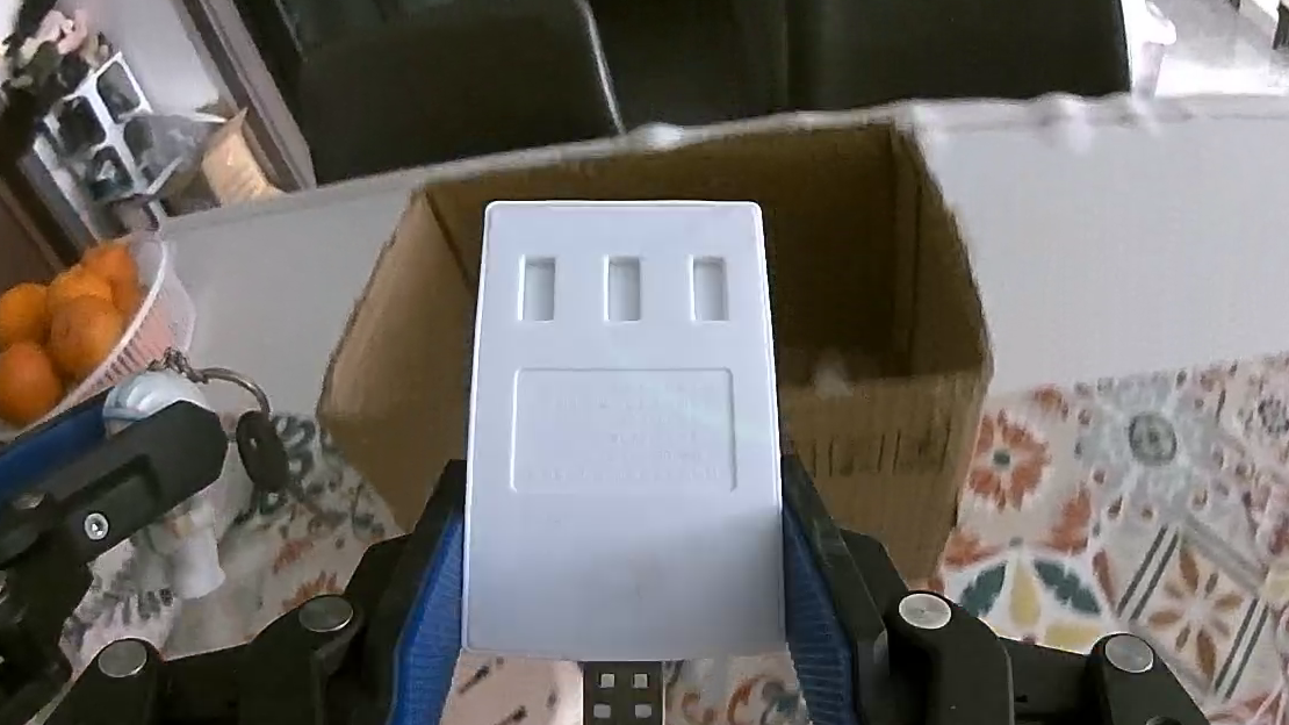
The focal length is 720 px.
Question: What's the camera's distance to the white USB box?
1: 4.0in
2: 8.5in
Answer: 1

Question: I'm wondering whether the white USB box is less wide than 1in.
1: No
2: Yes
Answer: 1

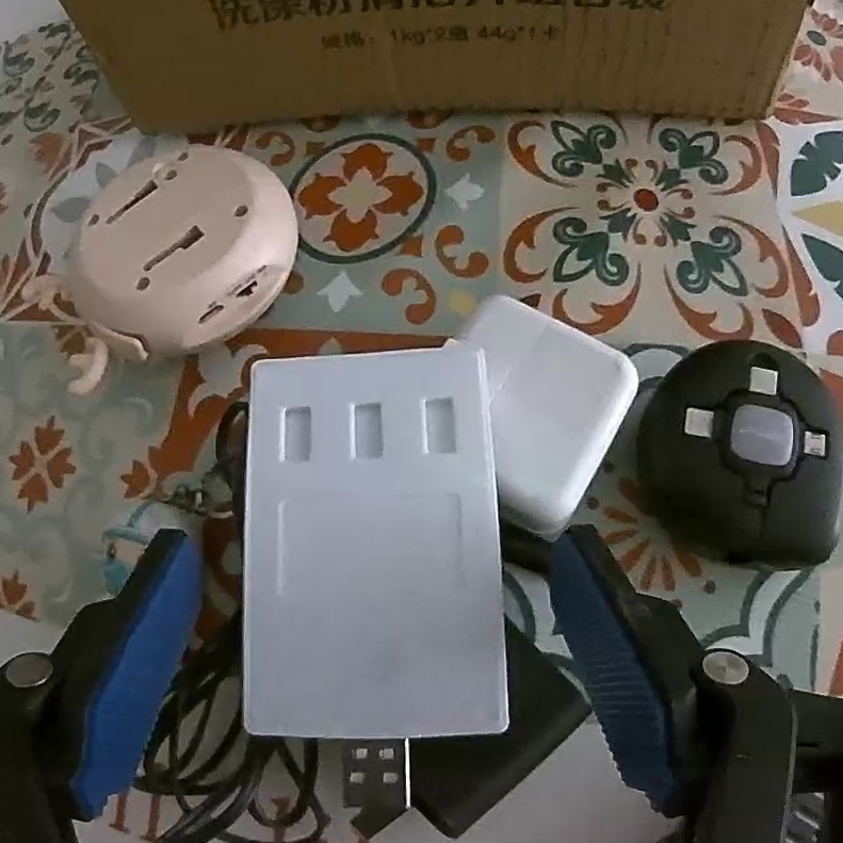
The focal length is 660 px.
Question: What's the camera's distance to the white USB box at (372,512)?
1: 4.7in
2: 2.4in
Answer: 1

